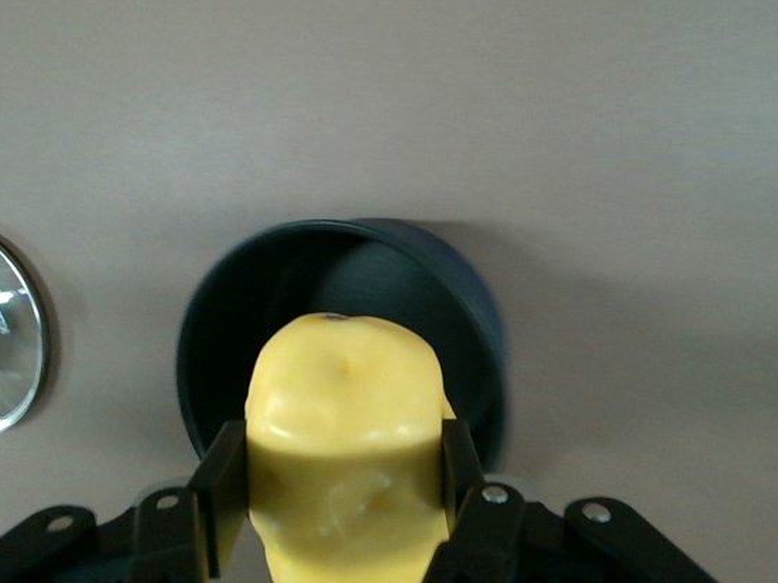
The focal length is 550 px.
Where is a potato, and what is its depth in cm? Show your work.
Pixel: (343, 449)
Endpoints: (248, 450), (441, 447)
Apparent span = sqrt((441 - 248)^2 + (450 - 447)^2) = 193 px
True span ≈ 5.2 cm
Distance = focal length * true span / apparent span = 550 * 5.2 / 193 = 14.8 cm
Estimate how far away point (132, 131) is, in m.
0.380
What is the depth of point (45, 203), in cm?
40.9
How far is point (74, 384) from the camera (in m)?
0.423
